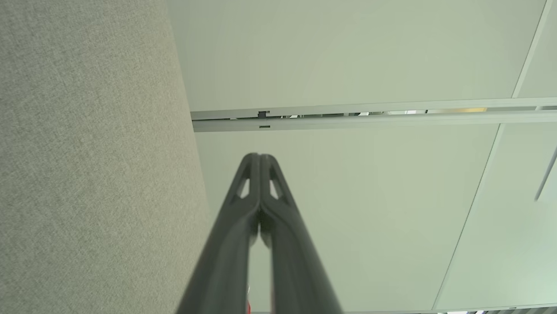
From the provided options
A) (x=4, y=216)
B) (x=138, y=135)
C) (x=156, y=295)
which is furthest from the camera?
(x=156, y=295)

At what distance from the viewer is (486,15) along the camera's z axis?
0.659m

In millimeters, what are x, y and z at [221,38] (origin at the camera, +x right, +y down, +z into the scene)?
(-140, -291, 661)

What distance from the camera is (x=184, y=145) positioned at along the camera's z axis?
420 millimetres

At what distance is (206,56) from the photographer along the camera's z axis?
682 mm

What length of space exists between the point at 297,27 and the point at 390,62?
0.239m

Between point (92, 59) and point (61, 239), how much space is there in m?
0.138

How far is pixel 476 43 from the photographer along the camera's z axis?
687 mm

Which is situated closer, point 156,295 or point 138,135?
point 138,135

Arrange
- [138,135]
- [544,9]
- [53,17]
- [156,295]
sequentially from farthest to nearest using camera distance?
1. [544,9]
2. [156,295]
3. [138,135]
4. [53,17]

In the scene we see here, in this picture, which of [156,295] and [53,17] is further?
[156,295]

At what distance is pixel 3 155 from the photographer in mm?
136

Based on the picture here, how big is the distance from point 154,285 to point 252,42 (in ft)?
1.788

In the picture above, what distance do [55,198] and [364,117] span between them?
710mm

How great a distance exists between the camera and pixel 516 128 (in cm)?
80.9

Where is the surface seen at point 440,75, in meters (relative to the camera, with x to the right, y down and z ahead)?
(0.399, -0.203, 0.719)

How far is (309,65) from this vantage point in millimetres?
678

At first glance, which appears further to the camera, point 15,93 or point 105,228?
point 105,228

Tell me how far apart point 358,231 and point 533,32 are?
69.9cm

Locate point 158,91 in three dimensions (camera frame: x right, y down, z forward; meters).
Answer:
(-0.148, -0.081, 0.329)

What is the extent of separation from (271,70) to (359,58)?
212 mm

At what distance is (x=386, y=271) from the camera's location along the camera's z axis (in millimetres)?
1062

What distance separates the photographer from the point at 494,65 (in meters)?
0.719
